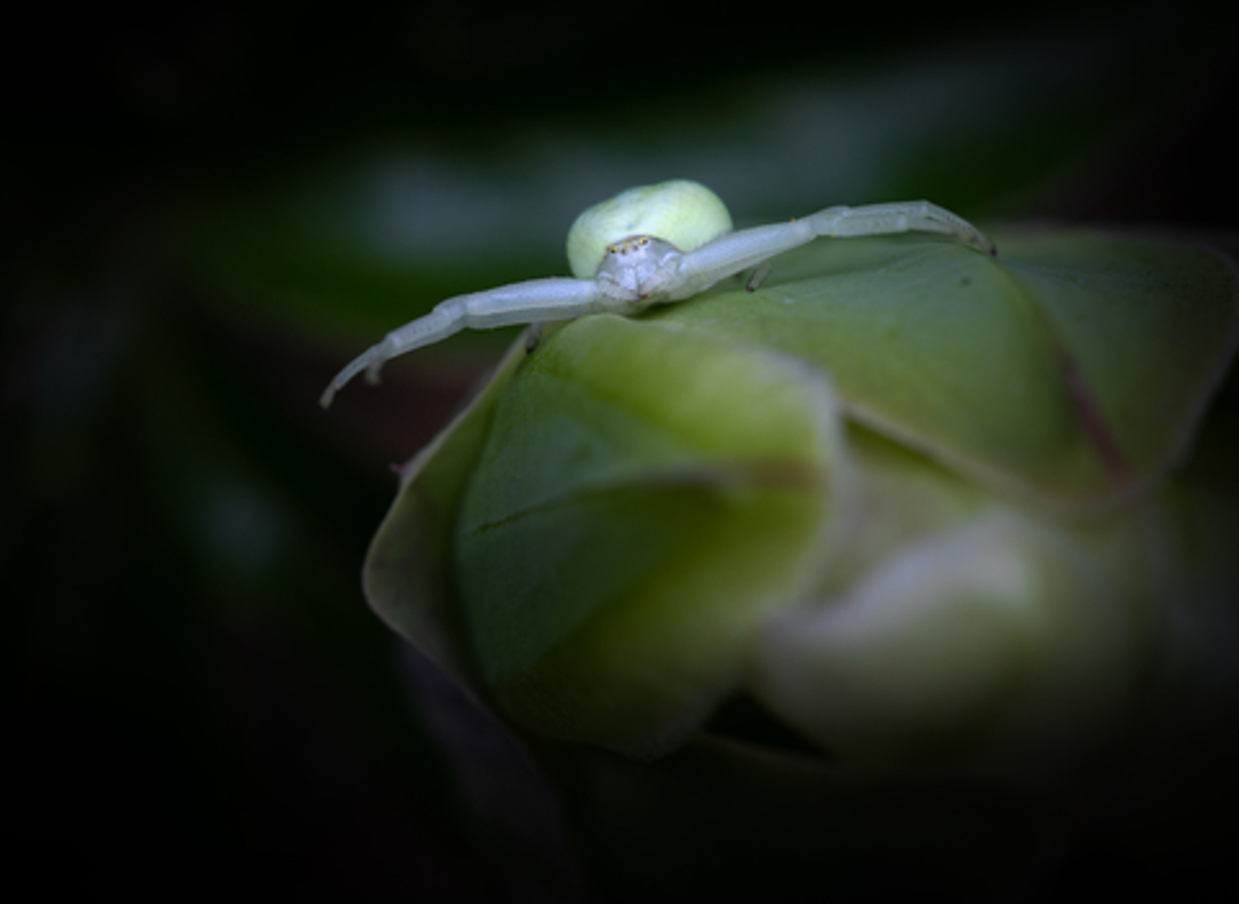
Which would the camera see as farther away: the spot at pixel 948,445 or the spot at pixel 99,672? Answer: I'd go with the spot at pixel 99,672.
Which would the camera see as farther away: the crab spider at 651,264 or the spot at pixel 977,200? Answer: I'd go with the spot at pixel 977,200.
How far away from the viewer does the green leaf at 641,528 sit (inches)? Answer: About 1.9 in.
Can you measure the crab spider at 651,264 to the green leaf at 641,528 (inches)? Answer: About 0.6 in apart.
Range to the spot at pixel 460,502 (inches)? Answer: 2.3 in, roughly.
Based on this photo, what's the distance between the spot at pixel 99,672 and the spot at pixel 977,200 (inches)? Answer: About 2.1 in, straight-line.
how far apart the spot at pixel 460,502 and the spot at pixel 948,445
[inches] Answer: roughly 0.8 in
